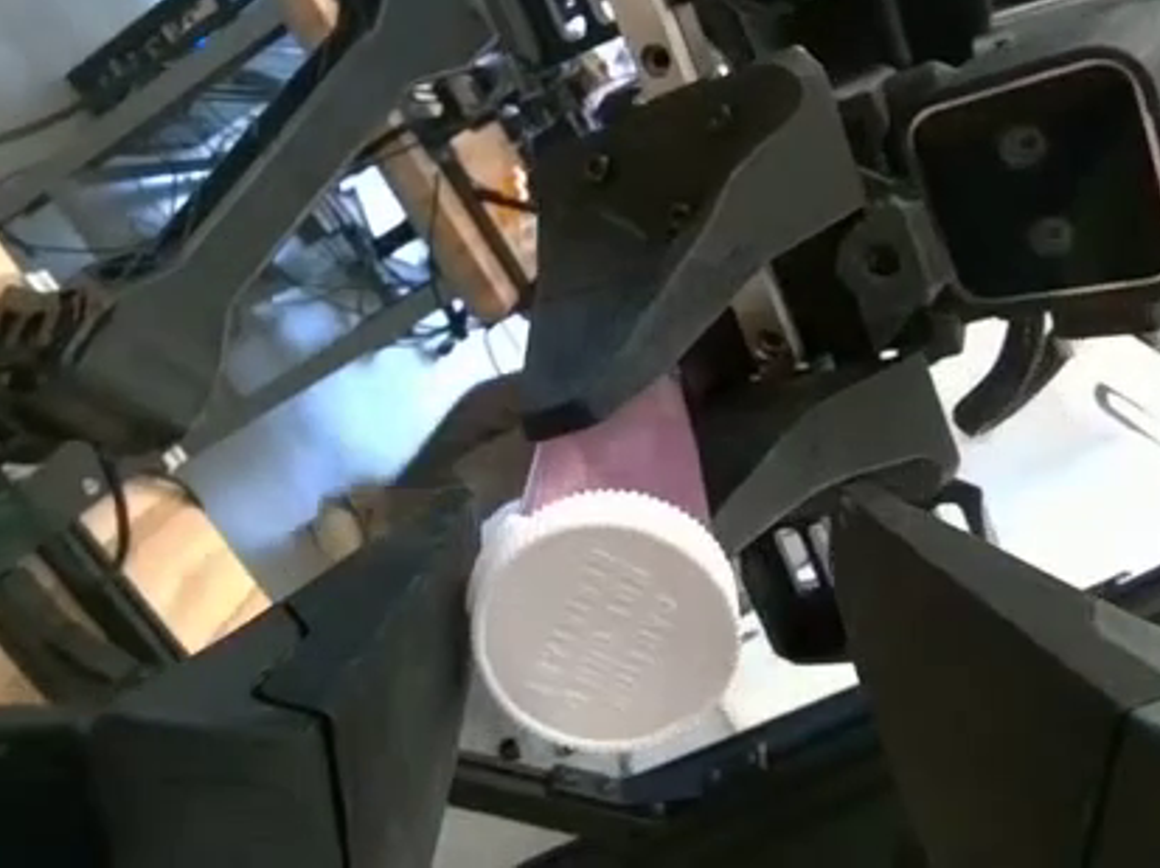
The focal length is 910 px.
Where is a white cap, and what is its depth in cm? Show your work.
Location: (605, 596)
Edges: (473, 622), (737, 622)
Apparent size = 737 - 473 = 264 px
True size ≈ 2.5 cm
Depth = focal length · true size / apparent size = 910 · 2.5 / 264 = 8.6 cm
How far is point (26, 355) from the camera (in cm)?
41.0
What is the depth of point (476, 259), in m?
1.70
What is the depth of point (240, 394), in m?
1.77
